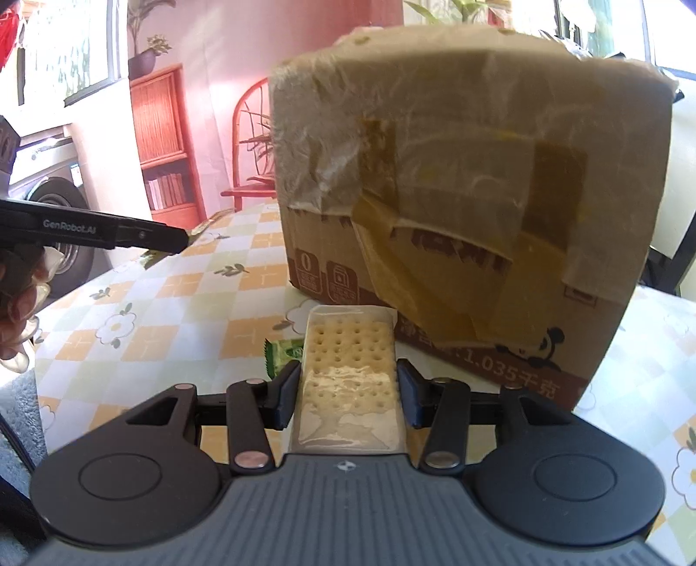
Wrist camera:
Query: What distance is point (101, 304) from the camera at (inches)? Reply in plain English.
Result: Seen from the camera, point (101, 304) lies at a depth of 13.4 inches.
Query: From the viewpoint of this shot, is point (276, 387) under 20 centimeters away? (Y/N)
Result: Y
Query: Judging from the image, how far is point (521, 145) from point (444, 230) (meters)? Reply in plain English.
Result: The Euclidean distance from point (521, 145) to point (444, 230) measures 0.071 meters.
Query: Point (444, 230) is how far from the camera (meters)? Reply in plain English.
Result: From where the picture was taken, point (444, 230) is about 0.187 meters away.
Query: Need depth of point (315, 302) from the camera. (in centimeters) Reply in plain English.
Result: Seen from the camera, point (315, 302) lies at a depth of 32.1 centimeters.
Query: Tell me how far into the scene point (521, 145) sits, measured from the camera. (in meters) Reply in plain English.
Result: Relative to the camera, point (521, 145) sits at a depth of 0.134 meters.
